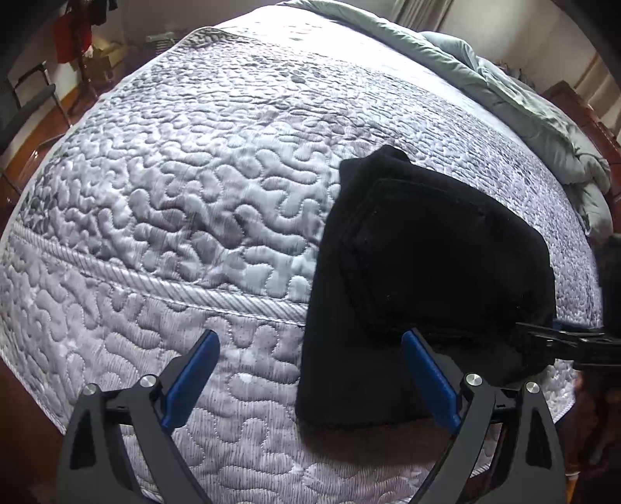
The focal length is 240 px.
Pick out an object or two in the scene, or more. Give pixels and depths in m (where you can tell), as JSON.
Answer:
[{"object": "quilted grey mattress", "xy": [175, 217], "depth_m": 0.160}, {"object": "grey duvet", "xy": [524, 97]}]

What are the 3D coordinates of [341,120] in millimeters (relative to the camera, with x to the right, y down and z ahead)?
(39, -178, 256)

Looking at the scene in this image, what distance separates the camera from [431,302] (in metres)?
0.124

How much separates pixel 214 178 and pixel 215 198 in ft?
0.071

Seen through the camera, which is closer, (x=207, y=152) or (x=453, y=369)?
(x=453, y=369)

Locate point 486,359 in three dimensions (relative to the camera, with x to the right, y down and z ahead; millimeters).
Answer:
(127, 70, 128)

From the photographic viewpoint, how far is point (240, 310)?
0.480 ft

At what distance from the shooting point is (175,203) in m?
0.163

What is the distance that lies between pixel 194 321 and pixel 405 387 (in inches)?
5.22

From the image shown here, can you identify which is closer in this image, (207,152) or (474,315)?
(474,315)

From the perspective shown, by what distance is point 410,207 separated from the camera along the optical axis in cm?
12.3

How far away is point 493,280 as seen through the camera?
13.1 cm

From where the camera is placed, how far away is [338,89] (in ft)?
1.000

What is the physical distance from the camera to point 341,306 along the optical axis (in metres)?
0.127

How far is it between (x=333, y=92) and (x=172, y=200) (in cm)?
28.5

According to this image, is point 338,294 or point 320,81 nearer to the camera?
point 338,294

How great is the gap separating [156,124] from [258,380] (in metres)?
0.277

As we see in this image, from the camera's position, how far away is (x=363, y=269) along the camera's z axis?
0.124 meters
